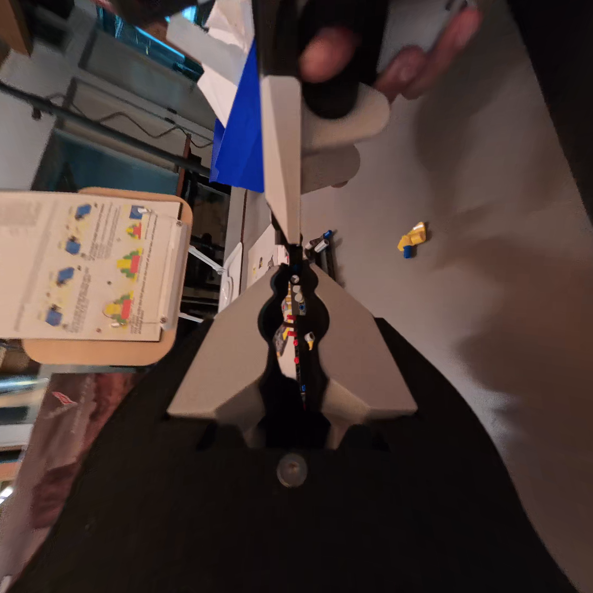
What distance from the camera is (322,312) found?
0.100m

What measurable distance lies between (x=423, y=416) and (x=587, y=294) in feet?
0.327

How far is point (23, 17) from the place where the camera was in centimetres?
320.8

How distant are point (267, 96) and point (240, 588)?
5.43 inches

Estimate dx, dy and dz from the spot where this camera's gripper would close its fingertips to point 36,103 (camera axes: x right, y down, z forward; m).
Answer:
(-0.603, -0.432, 0.425)

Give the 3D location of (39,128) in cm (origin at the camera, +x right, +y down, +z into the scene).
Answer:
(-350.4, -228.8, 339.1)

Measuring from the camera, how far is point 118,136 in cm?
66.1

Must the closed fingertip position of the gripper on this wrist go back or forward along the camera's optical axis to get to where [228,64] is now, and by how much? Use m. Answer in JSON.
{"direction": "forward", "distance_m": 0.160}

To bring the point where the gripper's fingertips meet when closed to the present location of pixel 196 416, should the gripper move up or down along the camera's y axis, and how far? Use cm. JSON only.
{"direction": "down", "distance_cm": 4.5}

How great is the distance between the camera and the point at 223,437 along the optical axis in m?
0.058

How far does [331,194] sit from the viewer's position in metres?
0.281

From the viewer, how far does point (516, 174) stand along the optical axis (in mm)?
130

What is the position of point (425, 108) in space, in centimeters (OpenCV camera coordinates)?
(9.7, -14.1, 18.7)

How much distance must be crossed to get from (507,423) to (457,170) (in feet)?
0.479

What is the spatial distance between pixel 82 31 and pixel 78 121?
18.963 ft

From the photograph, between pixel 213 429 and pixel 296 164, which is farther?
pixel 296 164

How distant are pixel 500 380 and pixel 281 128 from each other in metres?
0.154

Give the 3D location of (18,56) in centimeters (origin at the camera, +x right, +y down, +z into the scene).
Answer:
(-382.0, -329.8, 341.3)

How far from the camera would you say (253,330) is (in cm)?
9.0

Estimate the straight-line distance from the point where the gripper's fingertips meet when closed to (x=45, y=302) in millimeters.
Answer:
519

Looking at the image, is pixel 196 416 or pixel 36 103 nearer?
pixel 196 416

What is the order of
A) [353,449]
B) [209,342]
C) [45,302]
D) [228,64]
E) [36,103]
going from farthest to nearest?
1. [36,103]
2. [45,302]
3. [228,64]
4. [209,342]
5. [353,449]

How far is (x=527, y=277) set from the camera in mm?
119

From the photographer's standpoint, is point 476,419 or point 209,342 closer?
point 476,419

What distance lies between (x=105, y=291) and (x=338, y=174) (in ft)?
1.558

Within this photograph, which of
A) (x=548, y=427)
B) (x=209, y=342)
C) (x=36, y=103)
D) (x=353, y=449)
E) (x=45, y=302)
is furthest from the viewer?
(x=36, y=103)

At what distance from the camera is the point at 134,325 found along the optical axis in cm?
44.0
